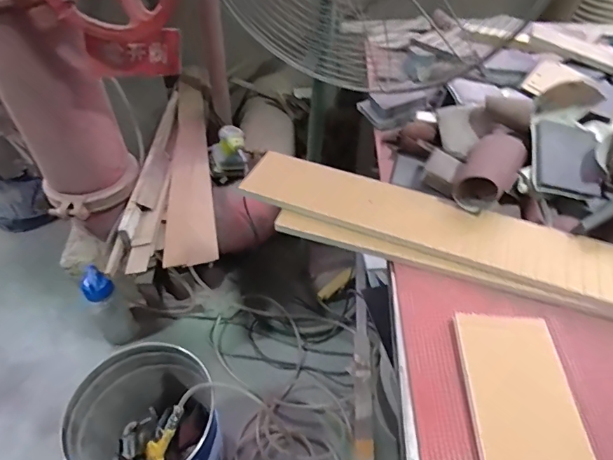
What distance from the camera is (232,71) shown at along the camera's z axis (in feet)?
5.459

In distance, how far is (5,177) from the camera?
4.733 feet

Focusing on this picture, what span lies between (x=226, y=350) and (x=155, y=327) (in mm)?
266

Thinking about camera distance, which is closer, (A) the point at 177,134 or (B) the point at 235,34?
(A) the point at 177,134

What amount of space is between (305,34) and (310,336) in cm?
86.2

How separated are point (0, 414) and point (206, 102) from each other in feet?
3.772

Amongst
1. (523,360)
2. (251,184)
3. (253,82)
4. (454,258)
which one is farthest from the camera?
(253,82)

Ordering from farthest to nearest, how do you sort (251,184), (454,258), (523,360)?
(251,184), (454,258), (523,360)

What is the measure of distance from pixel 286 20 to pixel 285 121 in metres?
0.724

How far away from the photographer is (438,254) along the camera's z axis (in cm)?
61.9

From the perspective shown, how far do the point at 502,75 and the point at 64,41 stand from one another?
91.9 cm

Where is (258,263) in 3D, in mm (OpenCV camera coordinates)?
(-159, 111, 1461)

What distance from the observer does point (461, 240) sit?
64.7 centimetres

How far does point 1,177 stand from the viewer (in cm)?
144.5

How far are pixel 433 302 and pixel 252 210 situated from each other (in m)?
0.733

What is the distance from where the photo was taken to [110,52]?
0.910 metres

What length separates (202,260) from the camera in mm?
1042

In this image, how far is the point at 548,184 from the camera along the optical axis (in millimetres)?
670

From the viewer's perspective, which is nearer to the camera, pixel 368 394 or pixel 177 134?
pixel 368 394

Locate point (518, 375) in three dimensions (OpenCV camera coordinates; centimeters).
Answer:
(25.2, 17.3, 51.8)

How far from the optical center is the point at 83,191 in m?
1.168

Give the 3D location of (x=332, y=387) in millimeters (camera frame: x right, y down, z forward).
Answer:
(73, 443, 1229)

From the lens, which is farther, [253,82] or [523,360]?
[253,82]
